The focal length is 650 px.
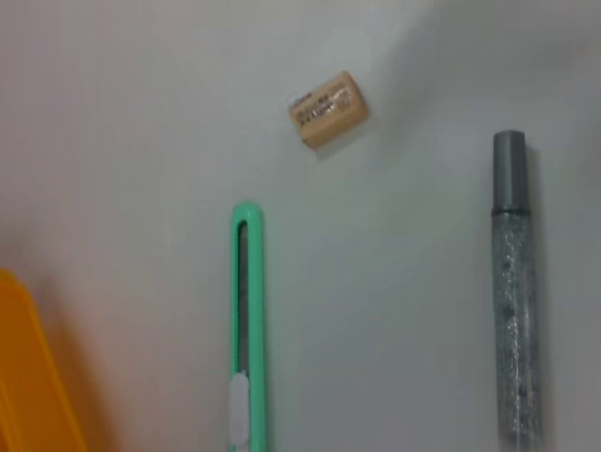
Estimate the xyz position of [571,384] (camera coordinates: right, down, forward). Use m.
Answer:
(0.093, 0.054, 0.227)

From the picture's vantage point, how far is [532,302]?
233 millimetres

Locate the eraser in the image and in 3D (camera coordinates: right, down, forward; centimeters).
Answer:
(327,108), at (1.2, -5.2, 29.3)

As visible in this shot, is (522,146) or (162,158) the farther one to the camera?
(162,158)

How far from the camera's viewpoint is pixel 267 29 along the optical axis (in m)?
0.341

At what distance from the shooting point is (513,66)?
271 mm

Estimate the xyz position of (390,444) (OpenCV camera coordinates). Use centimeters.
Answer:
(3.4, 8.3, 25.1)

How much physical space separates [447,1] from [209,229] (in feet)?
0.498

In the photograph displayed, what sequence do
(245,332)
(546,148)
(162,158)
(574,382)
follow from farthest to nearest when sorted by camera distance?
(162,158) → (245,332) → (546,148) → (574,382)

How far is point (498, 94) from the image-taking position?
0.270 m

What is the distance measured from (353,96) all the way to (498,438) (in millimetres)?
150

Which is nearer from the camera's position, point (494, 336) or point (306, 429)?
point (494, 336)

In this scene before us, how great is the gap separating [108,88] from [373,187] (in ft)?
0.617

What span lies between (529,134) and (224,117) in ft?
0.499

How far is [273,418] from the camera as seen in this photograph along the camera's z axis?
0.909ft

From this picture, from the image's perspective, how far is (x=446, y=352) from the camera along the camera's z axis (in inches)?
9.86

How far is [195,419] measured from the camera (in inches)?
11.63

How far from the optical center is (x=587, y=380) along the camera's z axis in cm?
22.5
